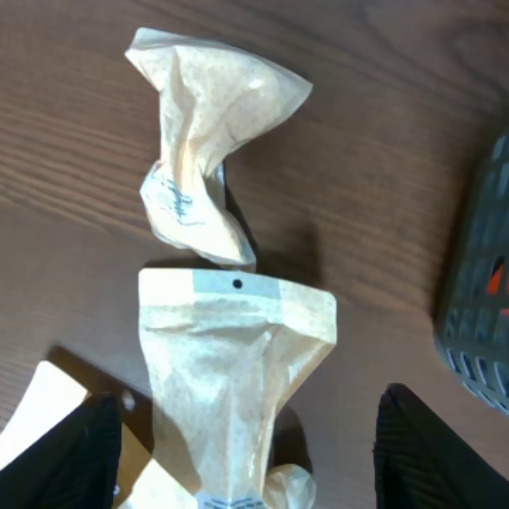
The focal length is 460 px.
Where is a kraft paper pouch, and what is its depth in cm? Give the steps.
Position in the image: (231, 94)
Edges: (163, 241), (226, 45)
Size in pixels = √((226 − 163)² + (241 − 45)²) = 206 px
True size ≈ 15.9 cm
Depth = focal length × true size ÷ size in pixels = 460 × 15.9 ÷ 206 = 35.5 cm
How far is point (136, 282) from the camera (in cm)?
37.5
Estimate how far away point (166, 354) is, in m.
0.354
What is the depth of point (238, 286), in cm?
34.8
